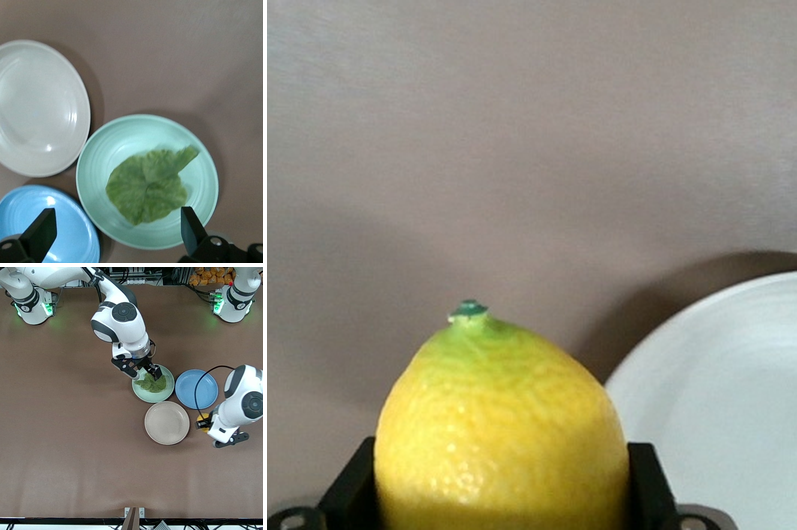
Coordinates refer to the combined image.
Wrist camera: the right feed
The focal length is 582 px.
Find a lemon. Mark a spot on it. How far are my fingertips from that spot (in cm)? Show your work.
Where the fingertips would meet: pixel (509, 483), depth ≈ 16.4 cm
Lemon: pixel (496, 460), depth ≈ 13.0 cm
Forward = object depth - fingertip depth = 13.0 - 16.4 = -3.4 cm
Right of the fingertips ≈ -0.1 cm
Down from the fingertips ≈ -1.8 cm
Total distance = sqrt(forward^2 + right^2 + down^2) = sqrt((-3.4)^2 + (-0.1)^2 + (-1.8)^2) = 3.8 cm
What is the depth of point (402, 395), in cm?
14.7
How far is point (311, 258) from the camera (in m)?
0.249
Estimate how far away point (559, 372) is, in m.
0.150
